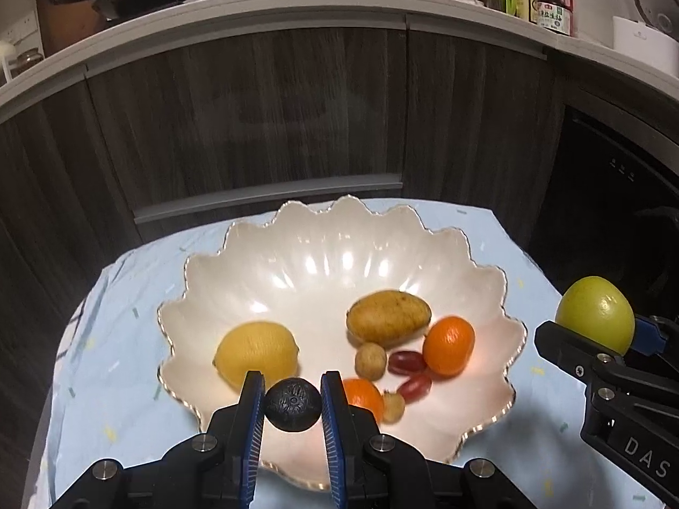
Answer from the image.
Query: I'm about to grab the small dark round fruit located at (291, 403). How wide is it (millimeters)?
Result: It measures about 20 millimeters.
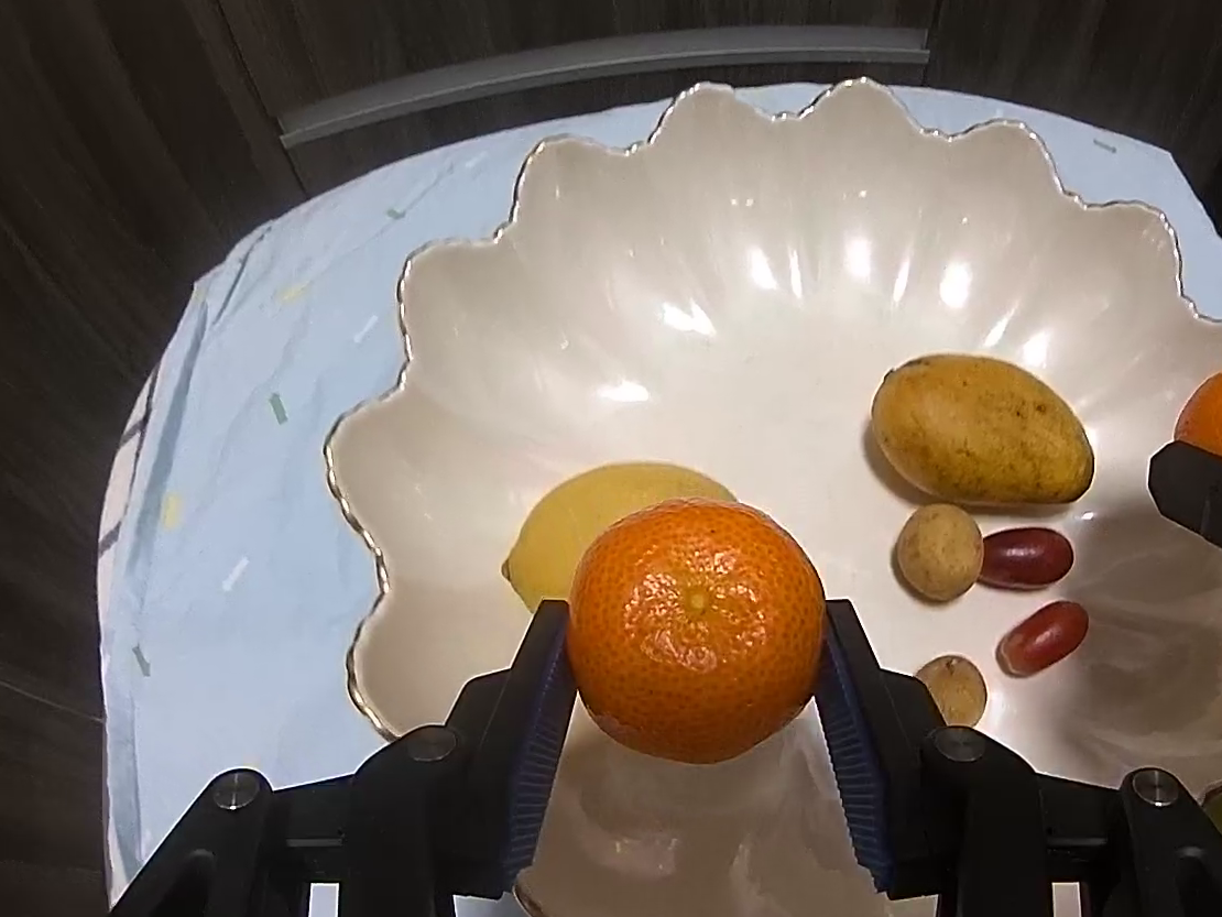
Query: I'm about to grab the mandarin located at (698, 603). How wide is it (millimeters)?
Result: It measures about 40 millimeters.
